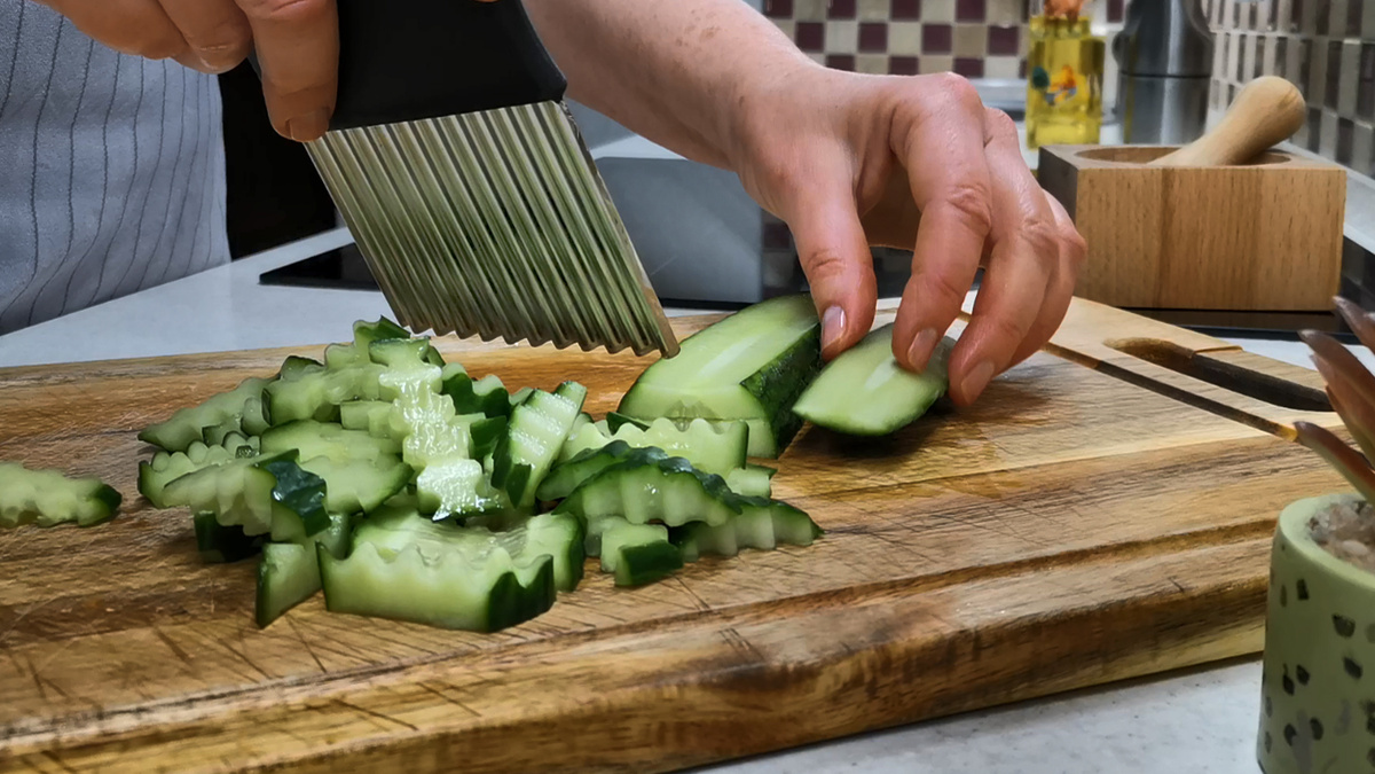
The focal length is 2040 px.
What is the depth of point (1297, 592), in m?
0.448
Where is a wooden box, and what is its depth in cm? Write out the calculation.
Location: (1202, 227)
Endpoints: (1043, 184), (1340, 247)
Apparent size = √((1340 − 1043)² + (247 − 184)²) = 304 px
Real size ≈ 12.6 cm
Distance from the camera = focal length × real size / apparent size = 2040 × 12.6 / 304 = 84.6 cm
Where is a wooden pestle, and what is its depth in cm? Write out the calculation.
Location: (1244, 127)
Endpoints: (1148, 165), (1301, 94)
Apparent size = √((1301 − 1148)² + (165 − 94)²) = 169 px
Real size ≈ 7.5 cm
Distance from the camera = focal length × real size / apparent size = 2040 × 7.5 / 169 = 90.5 cm
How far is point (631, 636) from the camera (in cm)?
50.8
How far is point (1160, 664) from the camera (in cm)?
52.4
